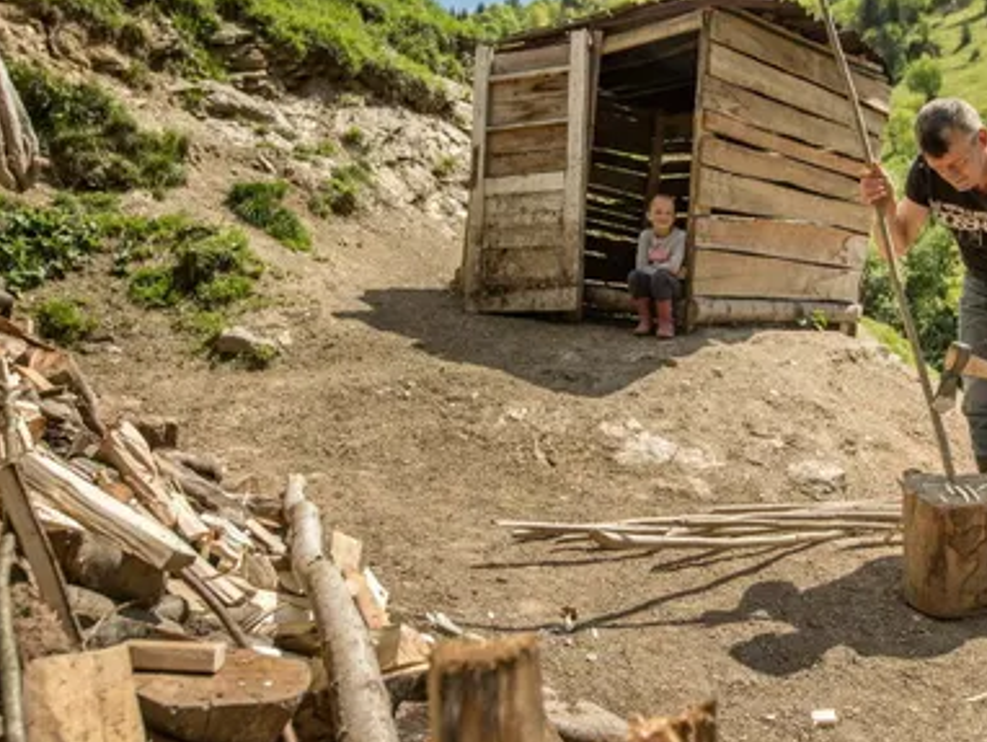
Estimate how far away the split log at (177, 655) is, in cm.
232.2
